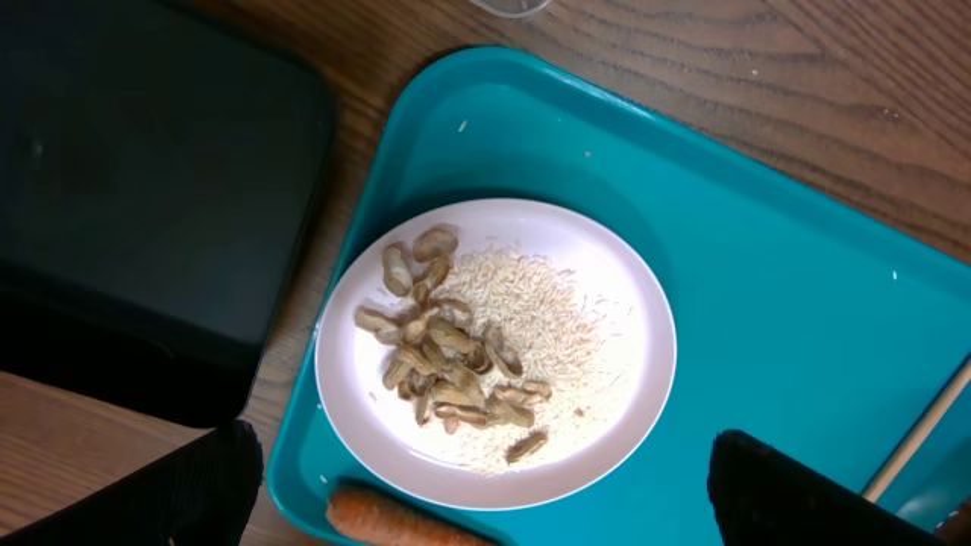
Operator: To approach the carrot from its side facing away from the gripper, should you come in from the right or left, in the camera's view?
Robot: Left.
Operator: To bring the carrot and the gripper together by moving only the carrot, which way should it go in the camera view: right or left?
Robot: Right.
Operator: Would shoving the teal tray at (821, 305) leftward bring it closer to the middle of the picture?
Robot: Yes.
